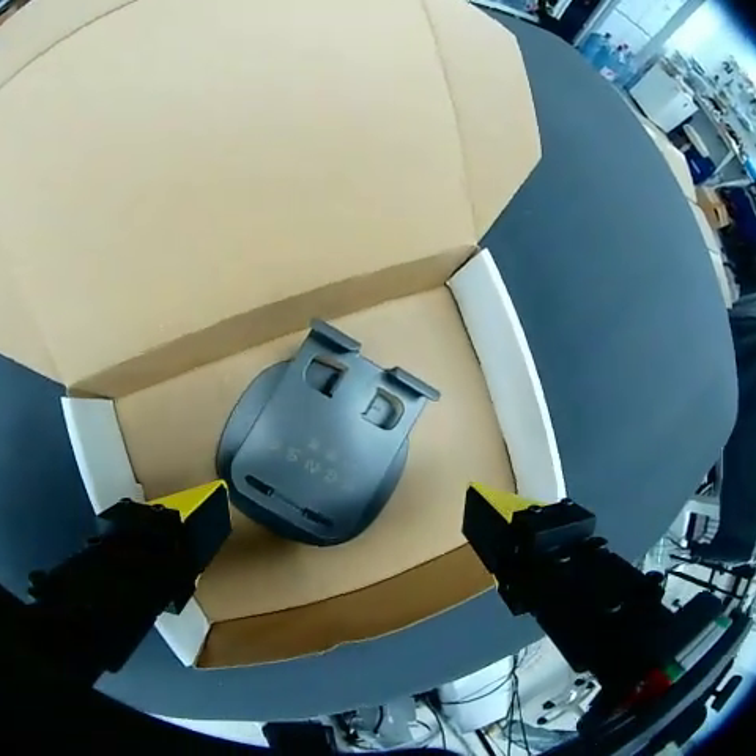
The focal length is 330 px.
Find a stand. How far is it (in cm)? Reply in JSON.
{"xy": [312, 449], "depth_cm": 12.9}
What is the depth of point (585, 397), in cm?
16.8
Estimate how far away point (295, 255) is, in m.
0.108
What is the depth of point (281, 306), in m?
0.121
